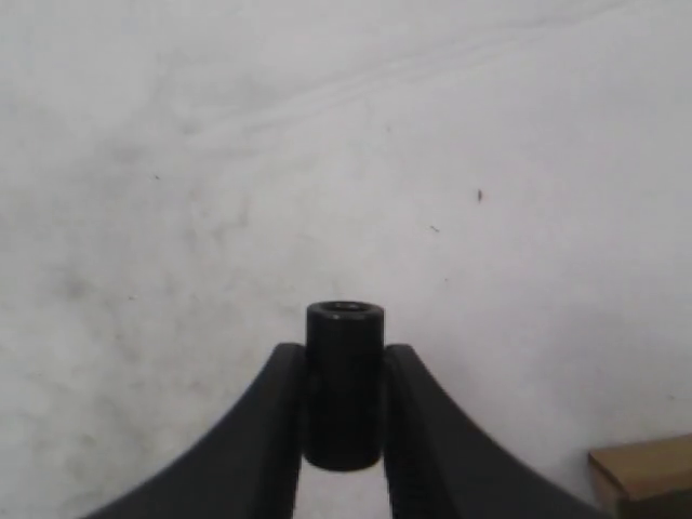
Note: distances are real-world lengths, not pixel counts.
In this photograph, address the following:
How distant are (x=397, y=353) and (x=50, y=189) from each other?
205 millimetres

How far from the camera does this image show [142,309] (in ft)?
0.766

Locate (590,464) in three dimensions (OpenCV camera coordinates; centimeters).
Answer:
(8.8, 8.2, 19.1)

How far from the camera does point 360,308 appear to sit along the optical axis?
115 millimetres

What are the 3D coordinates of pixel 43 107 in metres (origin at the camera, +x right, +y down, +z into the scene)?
(-0.141, -0.060, 0.249)

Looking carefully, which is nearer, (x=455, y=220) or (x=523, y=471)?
(x=523, y=471)

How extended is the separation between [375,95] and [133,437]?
17.9 cm

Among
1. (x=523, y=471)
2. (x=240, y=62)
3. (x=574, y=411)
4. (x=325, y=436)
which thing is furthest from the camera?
(x=240, y=62)

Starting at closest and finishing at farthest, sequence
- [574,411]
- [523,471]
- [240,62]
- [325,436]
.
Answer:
1. [523,471]
2. [325,436]
3. [574,411]
4. [240,62]

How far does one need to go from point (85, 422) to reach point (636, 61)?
0.894 ft

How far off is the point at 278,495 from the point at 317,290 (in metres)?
0.147

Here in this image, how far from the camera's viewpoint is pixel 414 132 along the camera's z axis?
22.0cm

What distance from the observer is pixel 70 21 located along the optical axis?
0.250 metres

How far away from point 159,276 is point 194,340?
0.032 m

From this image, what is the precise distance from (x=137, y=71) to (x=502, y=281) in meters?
0.185

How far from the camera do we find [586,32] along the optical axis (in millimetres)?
211

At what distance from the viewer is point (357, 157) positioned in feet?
0.732

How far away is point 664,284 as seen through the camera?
20.0 centimetres

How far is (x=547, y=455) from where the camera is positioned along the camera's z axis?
0.663ft

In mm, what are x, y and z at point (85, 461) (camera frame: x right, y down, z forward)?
(-113, 98, 232)

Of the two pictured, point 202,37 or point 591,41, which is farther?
point 202,37

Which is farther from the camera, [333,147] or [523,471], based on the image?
[333,147]

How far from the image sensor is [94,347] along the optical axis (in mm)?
236
